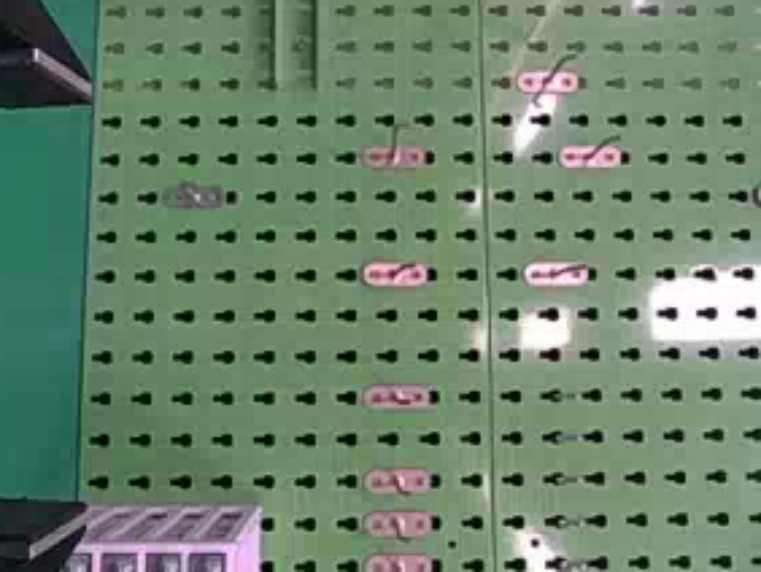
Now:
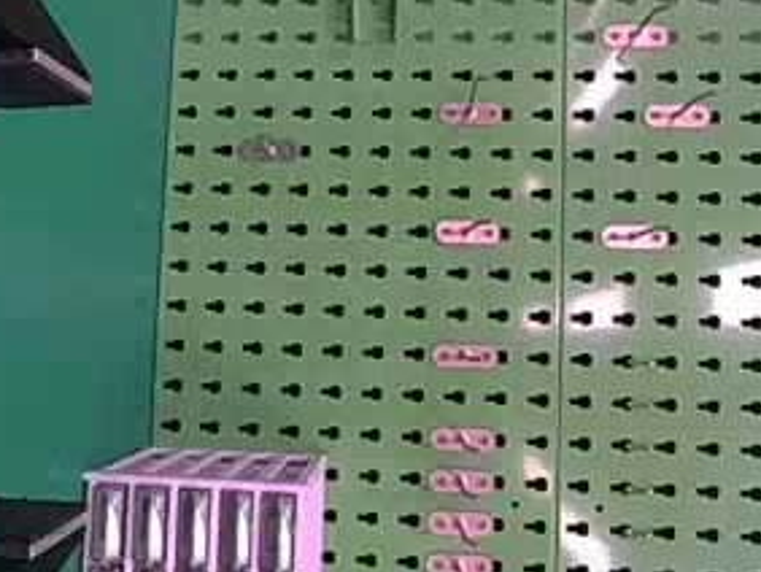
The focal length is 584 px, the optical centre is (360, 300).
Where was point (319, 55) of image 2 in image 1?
[243, 102]
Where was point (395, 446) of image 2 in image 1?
[330, 491]
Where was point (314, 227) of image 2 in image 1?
[242, 274]
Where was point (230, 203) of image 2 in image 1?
[156, 252]
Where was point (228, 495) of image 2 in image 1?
[153, 559]
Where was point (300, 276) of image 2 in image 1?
[230, 324]
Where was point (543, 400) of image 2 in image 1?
[475, 438]
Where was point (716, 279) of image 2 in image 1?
[634, 312]
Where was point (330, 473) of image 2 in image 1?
[265, 523]
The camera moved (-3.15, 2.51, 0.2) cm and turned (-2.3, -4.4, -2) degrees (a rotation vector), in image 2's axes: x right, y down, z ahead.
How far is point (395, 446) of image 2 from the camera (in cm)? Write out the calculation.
In image 1: (330, 491)
Lens distortion: small
Corrected for the turn = (330, 491) rotated by (2.3, 4.4, 2) degrees = (369, 465)
Shift in x = 369 - 395 = -26 px
Pixels from centre = 369 - 360 = 9 px
Depth = (focal length * move right - pixels from centre * move ahead) / shift = (584 * (-3.15) - 9 * 0.2) / (-26) = (-1839.6 - 1.8) / (-26) = -1841.4 / (-26) = 70.8 cm
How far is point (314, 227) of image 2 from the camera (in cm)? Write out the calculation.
In image 1: (242, 274)
Lens distortion: small
Corrected for the turn = (242, 274) rotated by (2.3, 4.4, 2) degrees = (289, 248)
Shift in x = 289 - 314 = -25 px
Pixels from centre = 289 - 360 = -71 px
Depth = (focal length * move right - pixels from centre * move ahead) / shift = (584 * (-3.15) - (-71) * 0.2) / (-25) = (-1839.6 - (-14.2)) / (-25) = -1825.4 / (-25) = 73.0 cm
